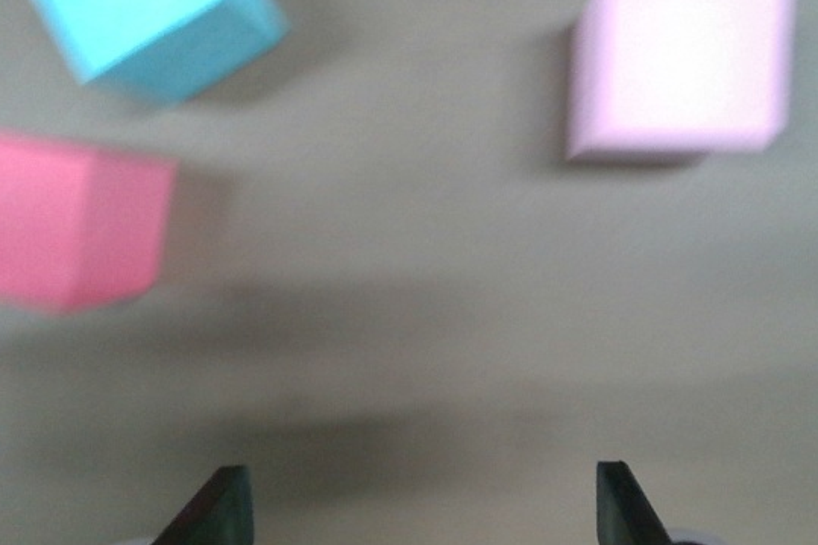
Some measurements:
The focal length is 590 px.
- gripper too close to the pink block seen at (686, 55). which way should it move sideways, left or right?
- Left
- which way does the red block seen at (67, 217) move in the image to get to the pink block seen at (686, 55), up or down?
- Up
- The pink block seen at (686, 55) stays where it is. Does the red block seen at (67, 217) need to be moved left or right to reach it?
- Right
- Is it true that advancing the gripper 10cm would make its fingertips undershoot the red block seen at (67, 217)?
- No
